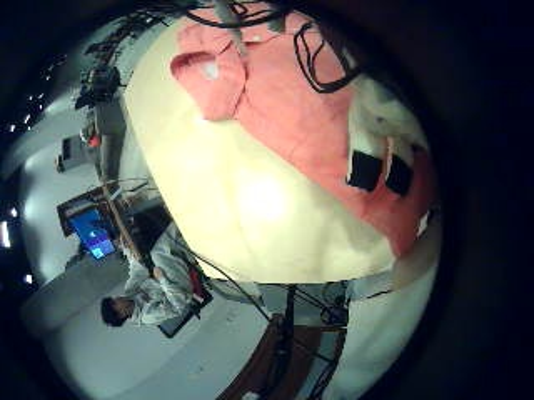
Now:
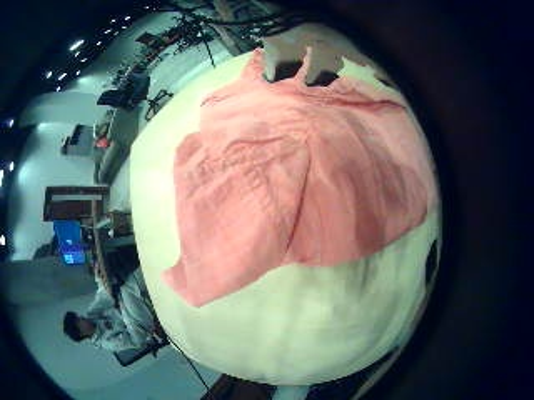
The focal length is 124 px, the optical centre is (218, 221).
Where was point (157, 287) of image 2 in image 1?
[174, 181]
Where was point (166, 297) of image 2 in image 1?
[184, 184]
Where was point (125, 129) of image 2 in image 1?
[111, 117]
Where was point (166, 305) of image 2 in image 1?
[186, 199]
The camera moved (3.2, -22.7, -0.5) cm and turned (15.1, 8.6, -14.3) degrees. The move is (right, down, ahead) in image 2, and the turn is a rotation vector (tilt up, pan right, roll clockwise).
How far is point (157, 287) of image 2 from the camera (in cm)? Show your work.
In image 1: (174, 181)
Lens distortion: too large to triangulate
Depth ≈ 29.0 cm
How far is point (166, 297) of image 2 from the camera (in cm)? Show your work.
In image 1: (184, 184)
Lens distortion: too large to triangulate
Depth ≈ 27.3 cm
